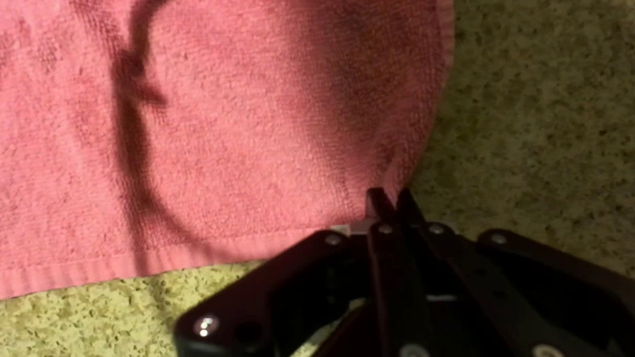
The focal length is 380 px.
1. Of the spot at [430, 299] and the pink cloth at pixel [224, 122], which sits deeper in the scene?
The pink cloth at pixel [224, 122].
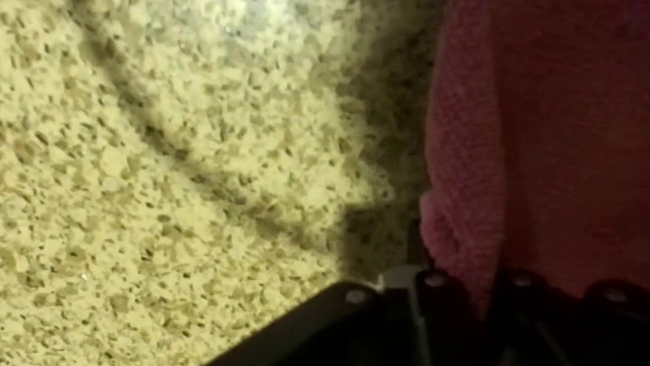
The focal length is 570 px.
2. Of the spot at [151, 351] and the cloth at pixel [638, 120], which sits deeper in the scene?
The spot at [151, 351].
